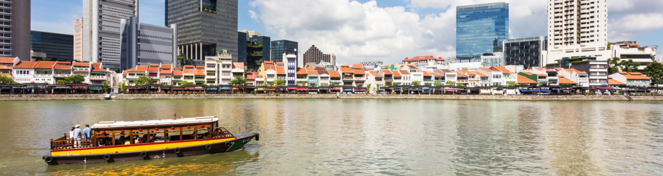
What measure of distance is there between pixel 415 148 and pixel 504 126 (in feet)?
49.5

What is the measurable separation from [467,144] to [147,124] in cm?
1866

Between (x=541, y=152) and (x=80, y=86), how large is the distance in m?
88.0

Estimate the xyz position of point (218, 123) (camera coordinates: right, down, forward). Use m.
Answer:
(-10.02, 3.13, 32.97)

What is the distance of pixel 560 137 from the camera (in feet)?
88.2

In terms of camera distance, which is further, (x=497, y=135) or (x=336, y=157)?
(x=497, y=135)

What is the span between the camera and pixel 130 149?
60.0ft

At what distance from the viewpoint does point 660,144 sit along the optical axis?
2444 centimetres

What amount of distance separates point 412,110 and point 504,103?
2867cm

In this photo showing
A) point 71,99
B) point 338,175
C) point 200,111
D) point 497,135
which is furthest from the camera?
point 71,99

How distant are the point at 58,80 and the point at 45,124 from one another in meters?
57.0

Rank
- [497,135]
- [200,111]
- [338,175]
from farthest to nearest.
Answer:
[200,111], [497,135], [338,175]

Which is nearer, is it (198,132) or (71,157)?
(71,157)

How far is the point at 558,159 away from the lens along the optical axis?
1959 centimetres

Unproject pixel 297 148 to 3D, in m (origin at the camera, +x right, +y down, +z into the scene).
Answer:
(-1.98, 3.58, 21.92)

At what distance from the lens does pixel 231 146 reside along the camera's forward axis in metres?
20.5

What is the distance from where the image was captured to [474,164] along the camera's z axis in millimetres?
18562

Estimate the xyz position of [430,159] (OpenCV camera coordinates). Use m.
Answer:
(5.21, 3.76, 19.53)

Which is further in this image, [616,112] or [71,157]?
[616,112]

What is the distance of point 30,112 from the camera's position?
42.1 metres

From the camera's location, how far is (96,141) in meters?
18.2

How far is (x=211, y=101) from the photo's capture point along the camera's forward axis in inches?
2781

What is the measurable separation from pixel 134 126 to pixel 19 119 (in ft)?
83.0
